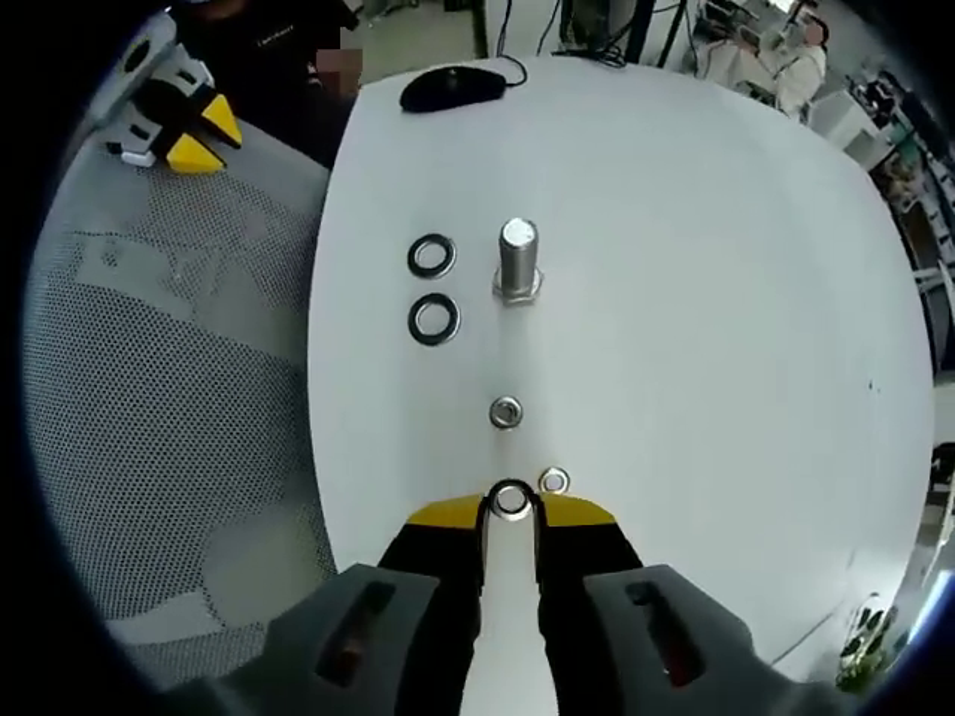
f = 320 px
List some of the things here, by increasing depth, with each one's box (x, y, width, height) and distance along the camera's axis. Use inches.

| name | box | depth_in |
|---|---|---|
| silver metal bolt | [494, 218, 49, 88] | 6.9 |
| silver metal bolt | [489, 395, 33, 35] | 7.5 |

